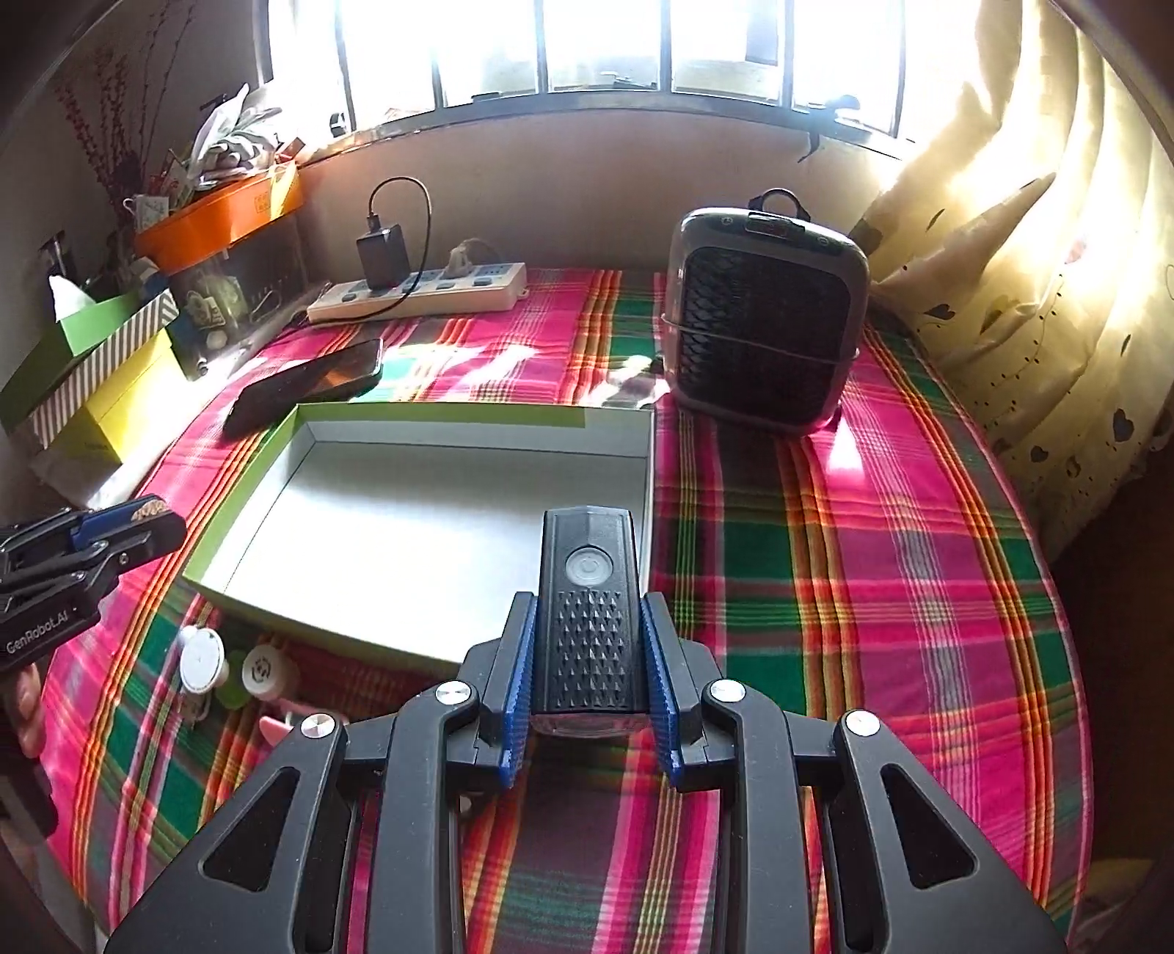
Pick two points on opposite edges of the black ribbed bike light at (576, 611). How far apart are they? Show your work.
Physical size ≈ 2.6 cm
Endpoints: (536, 611), (640, 611)
Apparent size = 640 − 536 = 104 px
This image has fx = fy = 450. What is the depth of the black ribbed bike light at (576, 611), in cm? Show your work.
Distance from the camera = focal length × physical size / apparent size = 450 × 2.6 / 104 = 11.2 cm
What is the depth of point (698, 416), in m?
0.289
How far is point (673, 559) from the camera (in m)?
0.218
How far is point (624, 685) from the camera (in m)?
0.098
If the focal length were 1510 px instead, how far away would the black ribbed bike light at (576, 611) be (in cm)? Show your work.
Distance from the camera = focal length × physical size / apparent size = 1510 × 2.6 / 104 = 37.8 cm
